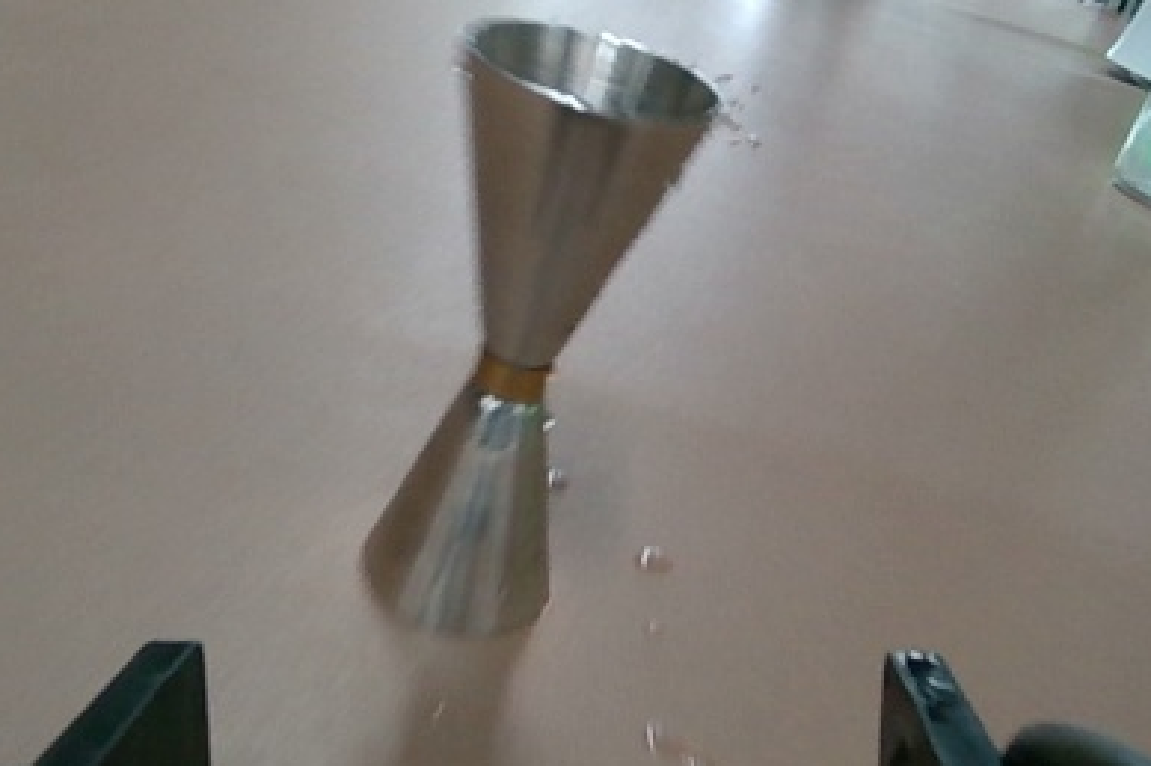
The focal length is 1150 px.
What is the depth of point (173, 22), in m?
0.52
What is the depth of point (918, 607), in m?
0.29
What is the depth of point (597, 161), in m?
0.19
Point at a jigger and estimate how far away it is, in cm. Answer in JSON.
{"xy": [585, 126], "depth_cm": 18.5}
